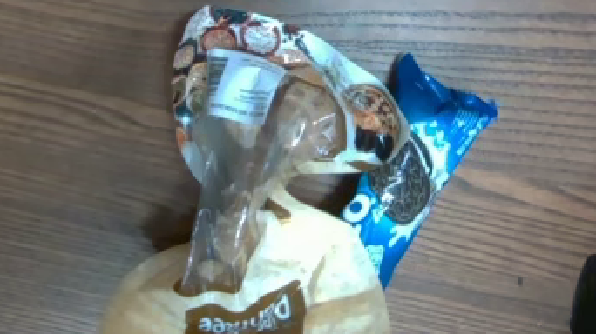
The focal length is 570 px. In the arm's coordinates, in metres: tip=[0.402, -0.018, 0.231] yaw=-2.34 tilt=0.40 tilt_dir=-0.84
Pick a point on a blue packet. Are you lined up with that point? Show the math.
Blue packet: pixel (450, 113)
Where the gripper would land: (251, 133)
Offset right in the image ≈ 0.105 m
Offset up in the image ≈ 0.010 m
Image right, in the arm's axes = (cos(yaw), sin(yaw)) = (cos(-2.34), sin(-2.34)) = (-0.696, -0.718)
Image up, in the arm's axes = (-sin(yaw), cos(yaw)) = (0.718, -0.696)
Move = offset right * image right + offset up * image up = 0.105 * (-0.696, -0.718) + 0.010 * (0.718, -0.696) = (-0.066, -0.082) m
New position = tip + move = (0.402, -0.018) + (-0.066, -0.082) = (0.336, -0.100) m
Distance to move = sqrt((-0.066)^2 + (-0.082)^2) = 0.105 m
Lined up (within 0.02 m)? 0.105 >= 0.02, so no
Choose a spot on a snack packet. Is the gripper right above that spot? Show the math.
Snack packet: pixel (246, 317)
Where the gripper would land: (251, 133)
Offset right in the image ≈ -0.002 m
Offset up in the image ≈ -0.096 m
Image right, in the arm's axes = (cos(yaw), sin(yaw)) = (cos(-2.34), sin(-2.34)) = (-0.696, -0.718)
Image up, in the arm's axes = (-sin(yaw), cos(yaw)) = (0.718, -0.696)
Move = offset right * image right + offset up * image up = -0.002 * (-0.696, -0.718) + (-0.096) * (0.718, -0.696) = (-0.068, 0.068) m
New position = tip + move = (0.402, -0.018) + (-0.068, 0.068) = (0.334, 0.050) m
Distance to move = sqrt((-0.068)^2 + 0.068^2) = 0.096 m
Lined up (within 0.02 m)? 0.096 >= 0.02, so no
